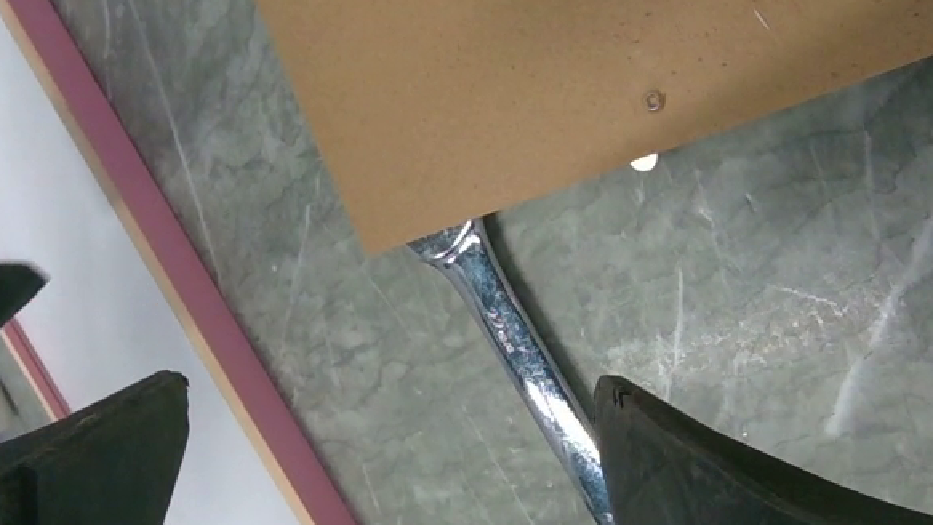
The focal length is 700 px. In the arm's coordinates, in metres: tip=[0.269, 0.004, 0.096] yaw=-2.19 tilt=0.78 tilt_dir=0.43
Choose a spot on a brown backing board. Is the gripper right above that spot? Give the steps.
Brown backing board: at (479, 34)
Where the gripper would land: (587, 252)
Error right in the picture: about -0.034 m
Error up in the picture: about 0.059 m
Picture right, in the arm's axes = (cos(yaw), sin(yaw)) = (cos(-2.19), sin(-2.19)) = (-0.580, -0.814)
Picture up, in the arm's axes = (-sin(yaw), cos(yaw)) = (0.814, -0.580)
Move = error right * picture right + error up * picture up = -0.034 * (-0.580, -0.814) + 0.059 * (0.814, -0.580) = (0.068, -0.007) m
New position = tip + move = (0.269, 0.004) + (0.068, -0.007) = (0.337, -0.003) m
Distance to move = sqrt(0.068^2 + (-0.007)^2) = 0.068 m
Lined up (within 0.02 m)? 0.068 >= 0.02, so no
